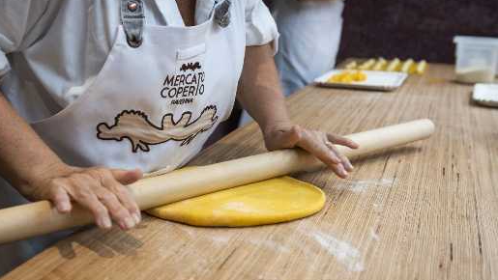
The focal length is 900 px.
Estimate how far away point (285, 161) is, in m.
1.55
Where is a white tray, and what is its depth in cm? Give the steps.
Pixel: (367, 83)
Edges: (313, 81), (406, 78)
Apparent span = sqrt((406 - 313)^2 + (81 - 78)^2) = 93 px
Physical span: about 27.7 cm
Distance = focal length * physical span / apparent span = 900 * 27.7 / 93 = 268.1 cm
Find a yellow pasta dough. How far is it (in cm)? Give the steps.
Pixel: (248, 204)
Edges: (149, 213), (323, 196)
Apparent span = sqrt((323 - 149)^2 + (213 - 196)^2) = 175 px
Physical span: about 27.2 cm
Distance = focal length * physical span / apparent span = 900 * 27.2 / 175 = 139.9 cm
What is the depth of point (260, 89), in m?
1.75
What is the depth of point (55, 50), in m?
1.41
